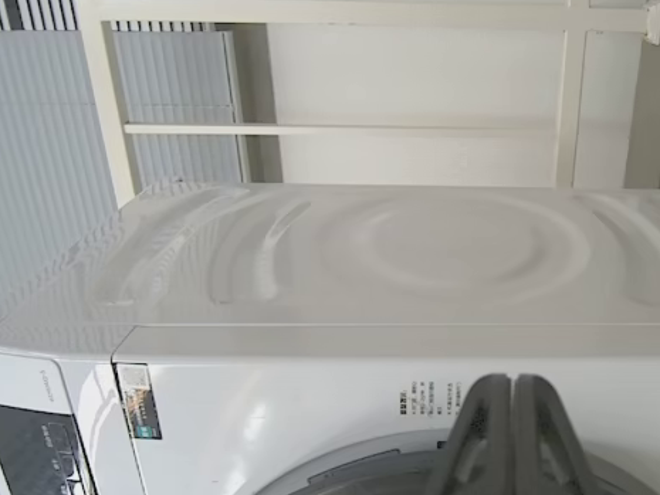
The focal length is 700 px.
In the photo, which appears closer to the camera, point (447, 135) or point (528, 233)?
point (528, 233)

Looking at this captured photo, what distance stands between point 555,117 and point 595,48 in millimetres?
135

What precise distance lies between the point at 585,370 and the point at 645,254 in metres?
0.196

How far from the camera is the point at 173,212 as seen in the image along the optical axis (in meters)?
0.775

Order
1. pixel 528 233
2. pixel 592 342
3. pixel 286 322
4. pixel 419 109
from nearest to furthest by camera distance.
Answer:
pixel 592 342, pixel 286 322, pixel 528 233, pixel 419 109

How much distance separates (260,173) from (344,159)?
0.502 ft

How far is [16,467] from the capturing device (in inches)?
23.02

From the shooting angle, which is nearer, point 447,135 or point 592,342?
point 592,342

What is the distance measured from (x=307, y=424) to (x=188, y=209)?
350mm

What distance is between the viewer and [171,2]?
1.113 meters

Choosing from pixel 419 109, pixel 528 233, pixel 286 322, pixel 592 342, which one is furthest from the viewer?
pixel 419 109

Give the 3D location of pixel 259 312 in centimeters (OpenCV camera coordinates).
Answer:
(-5.2, 5.1, 56.0)

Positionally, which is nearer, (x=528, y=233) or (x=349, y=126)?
(x=528, y=233)

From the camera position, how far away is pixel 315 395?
0.489 m

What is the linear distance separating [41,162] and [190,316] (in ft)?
3.319

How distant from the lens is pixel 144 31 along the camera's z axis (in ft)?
4.163

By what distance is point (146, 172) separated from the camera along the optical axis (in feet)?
4.411

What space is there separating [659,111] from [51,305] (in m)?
0.907

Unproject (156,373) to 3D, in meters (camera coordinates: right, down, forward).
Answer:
(-0.114, 0.087, 0.508)

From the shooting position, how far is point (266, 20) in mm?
1086

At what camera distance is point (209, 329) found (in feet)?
1.777

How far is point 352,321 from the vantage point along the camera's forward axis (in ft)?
1.755

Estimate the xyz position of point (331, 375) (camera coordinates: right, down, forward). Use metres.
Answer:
(0.002, 0.088, 0.485)
